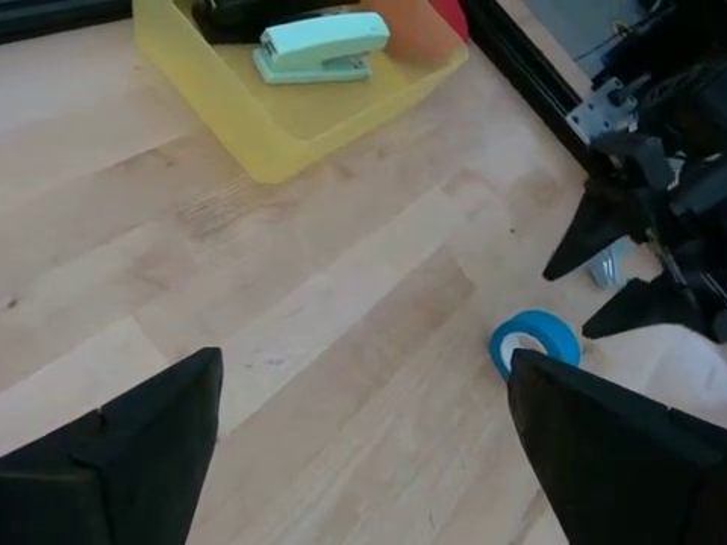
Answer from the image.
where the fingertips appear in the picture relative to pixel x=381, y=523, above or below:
Above.
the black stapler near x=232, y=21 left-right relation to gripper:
Left.
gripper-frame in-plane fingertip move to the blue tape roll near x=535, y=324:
6.0 inches to the right, then 4.0 inches down.
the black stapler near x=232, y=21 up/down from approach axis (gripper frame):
4.6 inches up.
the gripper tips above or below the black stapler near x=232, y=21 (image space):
Below.
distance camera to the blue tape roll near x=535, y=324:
14.4 inches.
